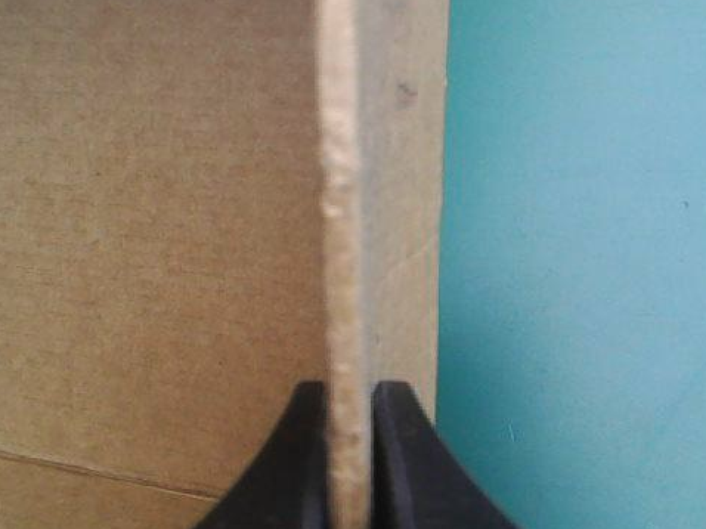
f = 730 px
Q: depth of the point at (387, 503)
Use a full sentence.
A: The distance from the camera to the point at (387, 503) comes out to 87 mm.
Q: depth of the point at (467, 438)
Use a full sentence.
A: The distance from the camera to the point at (467, 438) comes out to 396 mm.
Q: depth of the point at (542, 461)
Use a full sentence.
A: The distance from the camera to the point at (542, 461) comes out to 383 mm.
Q: depth of the point at (492, 58)
Use a full sentence.
A: The distance from the camera to the point at (492, 58) comes out to 449 mm.
Q: depth of the point at (525, 268)
Use a full sentence.
A: The distance from the camera to the point at (525, 268) comes out to 412 mm.
